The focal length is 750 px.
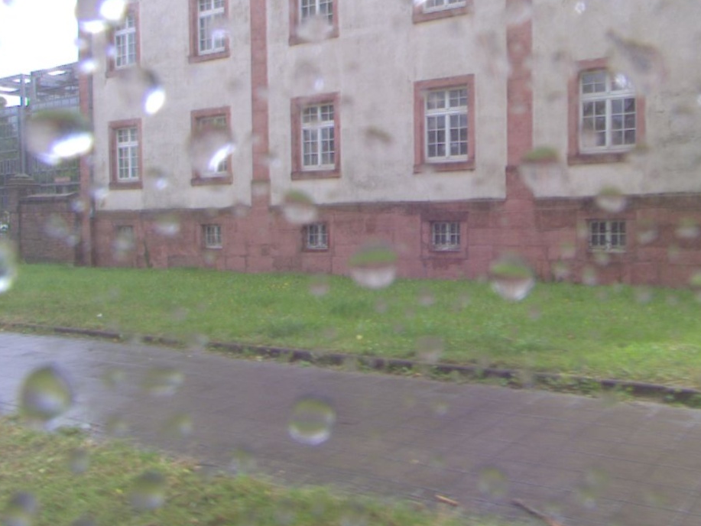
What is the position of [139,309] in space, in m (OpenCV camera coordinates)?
(-3.02, 0.64, 11.30)

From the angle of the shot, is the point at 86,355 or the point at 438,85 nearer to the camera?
the point at 86,355

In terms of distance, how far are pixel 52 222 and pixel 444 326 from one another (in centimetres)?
2062

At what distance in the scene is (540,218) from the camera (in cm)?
1532

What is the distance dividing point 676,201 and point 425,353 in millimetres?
8782

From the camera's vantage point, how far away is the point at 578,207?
48.6 feet

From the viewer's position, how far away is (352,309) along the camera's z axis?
32.9 ft

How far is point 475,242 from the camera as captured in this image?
1627 centimetres

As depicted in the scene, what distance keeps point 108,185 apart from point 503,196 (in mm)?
13688

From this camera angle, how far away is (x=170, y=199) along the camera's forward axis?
22.5m

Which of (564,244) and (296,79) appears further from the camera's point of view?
(296,79)

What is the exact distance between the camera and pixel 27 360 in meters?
8.29

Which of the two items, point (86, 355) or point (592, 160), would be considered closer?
point (86, 355)

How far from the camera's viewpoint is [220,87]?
2102cm

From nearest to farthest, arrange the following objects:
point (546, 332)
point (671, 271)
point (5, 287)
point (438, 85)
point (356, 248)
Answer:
1. point (546, 332)
2. point (671, 271)
3. point (5, 287)
4. point (438, 85)
5. point (356, 248)

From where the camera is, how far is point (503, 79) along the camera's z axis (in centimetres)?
1573

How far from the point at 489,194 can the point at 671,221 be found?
3953 mm

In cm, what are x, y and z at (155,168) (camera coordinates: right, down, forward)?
(-570, -270, 2285)

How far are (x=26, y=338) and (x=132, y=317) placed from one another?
4.12ft

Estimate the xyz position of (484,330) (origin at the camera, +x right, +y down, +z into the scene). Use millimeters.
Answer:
(1403, 683, 7769)

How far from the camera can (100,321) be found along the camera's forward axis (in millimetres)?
10143

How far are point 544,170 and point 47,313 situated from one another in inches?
378

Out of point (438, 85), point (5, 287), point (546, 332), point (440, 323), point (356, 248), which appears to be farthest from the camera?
point (356, 248)
